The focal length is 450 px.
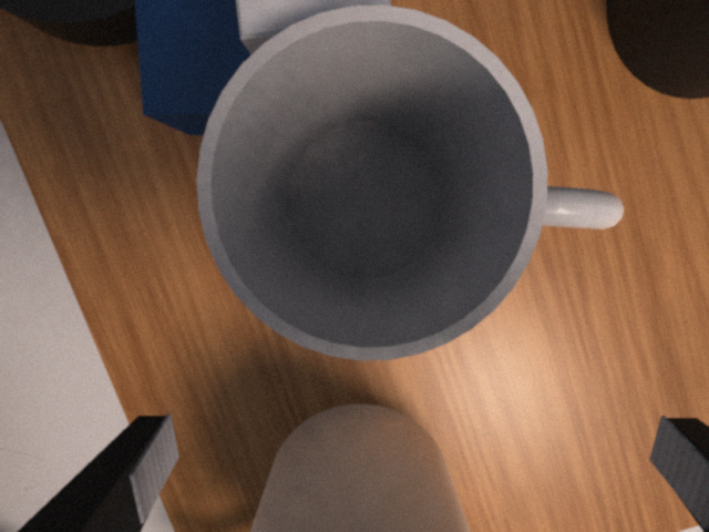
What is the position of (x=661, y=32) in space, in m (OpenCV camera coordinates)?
(0.112, -0.085, 0.162)

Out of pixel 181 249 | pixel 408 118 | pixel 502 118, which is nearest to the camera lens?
pixel 502 118

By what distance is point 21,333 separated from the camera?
0.684 ft

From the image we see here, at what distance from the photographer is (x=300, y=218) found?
19.5 centimetres

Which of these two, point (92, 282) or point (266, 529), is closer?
point (266, 529)

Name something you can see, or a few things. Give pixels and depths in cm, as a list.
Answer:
- mug [378,183]: 19.3 cm
- cube [186,59]: 15.1 cm

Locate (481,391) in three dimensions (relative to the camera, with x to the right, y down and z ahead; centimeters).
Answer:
(5.9, 5.9, 20.8)

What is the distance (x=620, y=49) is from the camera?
18.5 cm

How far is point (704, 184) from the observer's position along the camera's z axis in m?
0.195

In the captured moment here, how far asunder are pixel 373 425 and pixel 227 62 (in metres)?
0.150

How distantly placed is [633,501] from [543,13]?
8.92 inches

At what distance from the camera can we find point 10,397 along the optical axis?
0.212 metres

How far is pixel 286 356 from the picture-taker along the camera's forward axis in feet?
0.679

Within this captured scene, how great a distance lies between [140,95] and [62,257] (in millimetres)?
81

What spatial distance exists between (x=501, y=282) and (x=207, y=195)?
65 millimetres

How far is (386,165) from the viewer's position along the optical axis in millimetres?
192

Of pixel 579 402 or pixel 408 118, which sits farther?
pixel 579 402

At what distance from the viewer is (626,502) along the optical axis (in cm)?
21.4
